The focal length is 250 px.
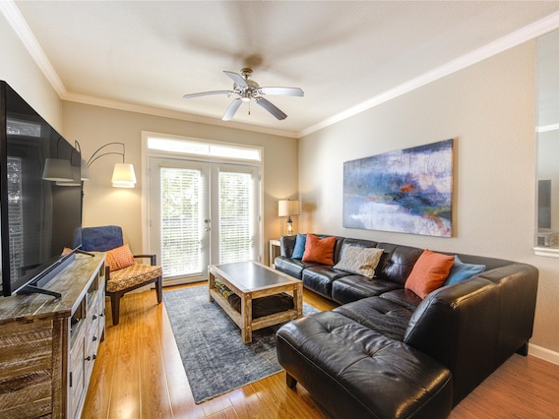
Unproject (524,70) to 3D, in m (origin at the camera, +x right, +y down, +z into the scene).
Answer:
(2.10, -1.20, 2.15)

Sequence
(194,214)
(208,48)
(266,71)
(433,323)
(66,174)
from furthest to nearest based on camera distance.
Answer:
(194,214), (266,71), (208,48), (66,174), (433,323)

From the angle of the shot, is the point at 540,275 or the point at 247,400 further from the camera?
the point at 540,275

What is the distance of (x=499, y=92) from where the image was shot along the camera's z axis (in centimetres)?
230

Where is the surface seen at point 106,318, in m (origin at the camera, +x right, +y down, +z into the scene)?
(-1.95, 1.22, 2.74)

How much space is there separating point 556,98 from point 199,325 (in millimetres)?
3775

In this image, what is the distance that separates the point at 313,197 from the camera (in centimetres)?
473

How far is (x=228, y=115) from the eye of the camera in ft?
9.64

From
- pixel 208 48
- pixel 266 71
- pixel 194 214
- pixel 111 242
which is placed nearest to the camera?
pixel 208 48

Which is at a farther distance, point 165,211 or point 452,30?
point 165,211

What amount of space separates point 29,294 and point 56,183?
2.79 feet

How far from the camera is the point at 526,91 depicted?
2147 millimetres

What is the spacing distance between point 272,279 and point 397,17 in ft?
8.42

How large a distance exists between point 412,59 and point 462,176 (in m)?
1.30

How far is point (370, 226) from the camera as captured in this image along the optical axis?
11.5ft

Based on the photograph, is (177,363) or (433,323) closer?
(433,323)

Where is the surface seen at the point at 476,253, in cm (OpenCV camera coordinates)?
(196, 44, 249)

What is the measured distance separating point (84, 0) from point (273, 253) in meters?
4.00

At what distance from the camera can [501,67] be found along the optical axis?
228cm

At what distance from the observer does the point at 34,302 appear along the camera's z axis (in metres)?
1.16

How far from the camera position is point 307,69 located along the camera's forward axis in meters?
2.70

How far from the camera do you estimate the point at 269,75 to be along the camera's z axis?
281 cm

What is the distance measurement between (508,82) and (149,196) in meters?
4.39
